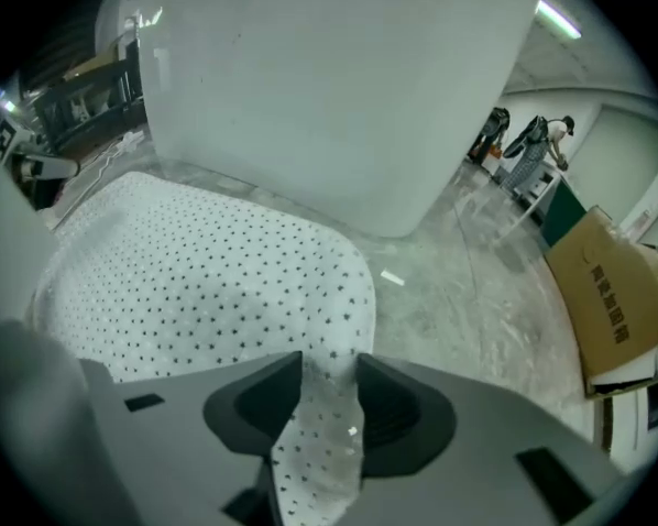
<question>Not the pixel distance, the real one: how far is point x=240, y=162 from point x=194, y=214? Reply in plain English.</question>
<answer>Roughly 0.129 meters in a straight line.</answer>
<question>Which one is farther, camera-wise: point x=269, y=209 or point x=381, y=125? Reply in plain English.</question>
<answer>Point x=269, y=209 is more distant.</answer>
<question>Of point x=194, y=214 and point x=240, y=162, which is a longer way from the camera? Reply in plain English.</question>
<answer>Point x=240, y=162 is more distant.</answer>
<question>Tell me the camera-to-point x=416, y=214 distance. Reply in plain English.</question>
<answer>0.202 meters from the camera.</answer>
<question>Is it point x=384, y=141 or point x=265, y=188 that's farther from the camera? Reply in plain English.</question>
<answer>Point x=265, y=188 is the more distant one.</answer>
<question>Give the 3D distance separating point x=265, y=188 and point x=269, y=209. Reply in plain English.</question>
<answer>~0.099 meters</answer>
